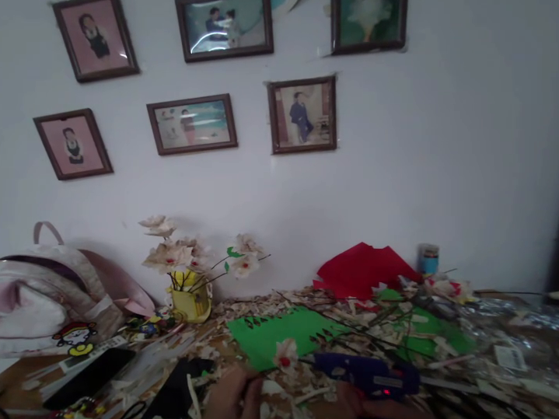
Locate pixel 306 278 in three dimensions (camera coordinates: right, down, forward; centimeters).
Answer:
(7.6, 26.6, 69.9)

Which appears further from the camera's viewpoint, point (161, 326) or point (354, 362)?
point (161, 326)

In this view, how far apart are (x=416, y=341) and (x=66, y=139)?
0.992m

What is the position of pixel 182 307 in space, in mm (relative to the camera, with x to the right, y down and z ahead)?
(-241, 324, 544)

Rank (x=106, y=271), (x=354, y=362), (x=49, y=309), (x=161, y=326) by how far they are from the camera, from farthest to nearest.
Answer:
(x=106, y=271), (x=161, y=326), (x=49, y=309), (x=354, y=362)

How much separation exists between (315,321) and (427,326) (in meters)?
0.219

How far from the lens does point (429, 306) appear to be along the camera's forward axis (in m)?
0.609

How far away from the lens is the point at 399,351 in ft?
1.504

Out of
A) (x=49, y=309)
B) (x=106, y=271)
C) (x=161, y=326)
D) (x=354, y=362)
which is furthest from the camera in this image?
(x=106, y=271)

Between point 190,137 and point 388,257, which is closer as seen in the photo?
point 190,137

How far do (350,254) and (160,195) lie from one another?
1.853ft

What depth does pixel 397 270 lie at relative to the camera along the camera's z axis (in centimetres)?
73.3

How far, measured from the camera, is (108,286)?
2.045ft

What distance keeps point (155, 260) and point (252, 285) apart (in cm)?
38.3

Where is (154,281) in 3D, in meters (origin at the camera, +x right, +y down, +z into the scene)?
(-0.377, 0.290, 0.658)

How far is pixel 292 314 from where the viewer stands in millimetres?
558

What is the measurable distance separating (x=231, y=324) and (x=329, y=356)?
0.364m

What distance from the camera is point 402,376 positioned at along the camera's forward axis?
0.785ft

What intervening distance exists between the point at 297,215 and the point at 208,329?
1.468ft

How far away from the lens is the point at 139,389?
33.7cm

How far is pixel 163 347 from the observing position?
0.449 metres

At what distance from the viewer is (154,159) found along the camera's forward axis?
2.000 ft

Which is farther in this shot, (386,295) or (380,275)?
(380,275)
